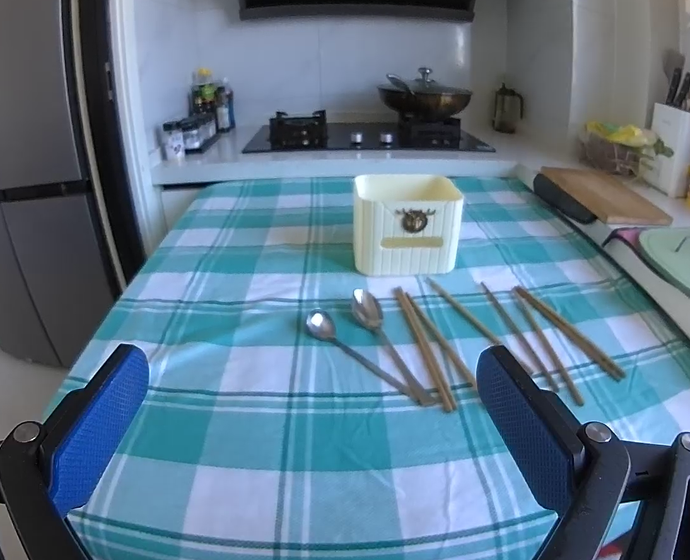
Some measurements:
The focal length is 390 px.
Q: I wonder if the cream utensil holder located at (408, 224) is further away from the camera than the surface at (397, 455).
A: Yes
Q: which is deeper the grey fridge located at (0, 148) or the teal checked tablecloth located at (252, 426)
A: The grey fridge
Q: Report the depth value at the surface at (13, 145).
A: About 32 in
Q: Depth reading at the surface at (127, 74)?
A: About 29 in
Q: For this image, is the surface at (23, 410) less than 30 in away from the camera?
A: No
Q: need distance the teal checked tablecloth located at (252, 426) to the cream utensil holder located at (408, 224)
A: About 14 in
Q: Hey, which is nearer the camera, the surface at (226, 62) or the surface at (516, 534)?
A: The surface at (516, 534)
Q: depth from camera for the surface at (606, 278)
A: About 23 in
